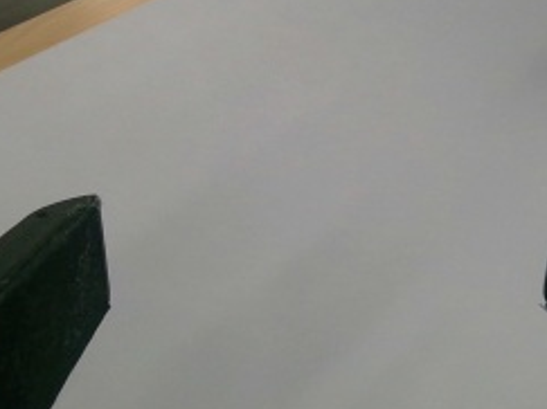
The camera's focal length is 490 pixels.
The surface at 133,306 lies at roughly 255 millimeters from the camera.
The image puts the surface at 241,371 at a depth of 233 millimeters.
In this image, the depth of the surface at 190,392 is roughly 229 millimeters.
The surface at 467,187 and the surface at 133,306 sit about 199 millimeters from each other.
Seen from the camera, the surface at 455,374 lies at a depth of 223 millimeters.
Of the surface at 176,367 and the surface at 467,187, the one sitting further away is the surface at 467,187.
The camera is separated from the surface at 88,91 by 368 millimeters.
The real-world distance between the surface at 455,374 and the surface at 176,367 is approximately 129 millimeters.
